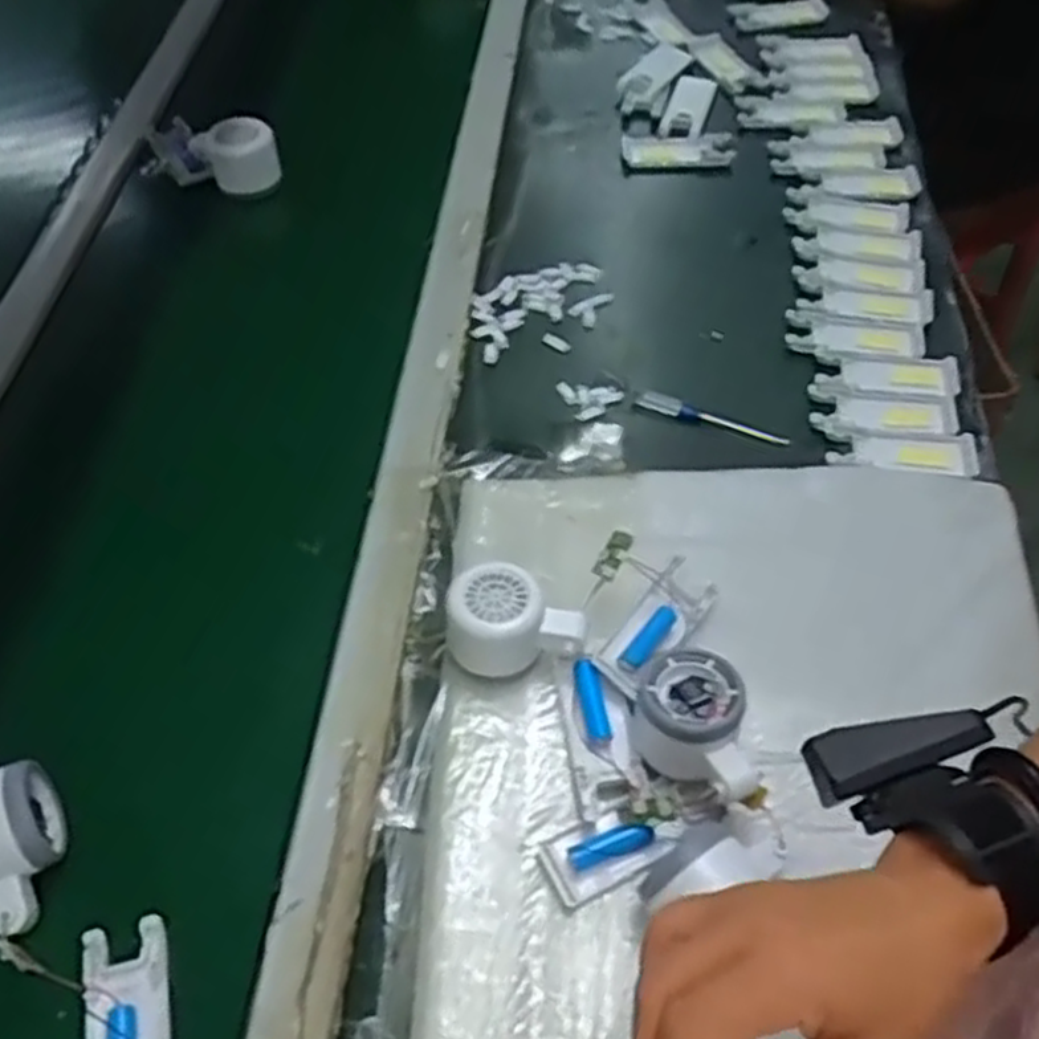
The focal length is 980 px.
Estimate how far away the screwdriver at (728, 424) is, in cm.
74.5
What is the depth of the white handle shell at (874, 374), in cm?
76.6
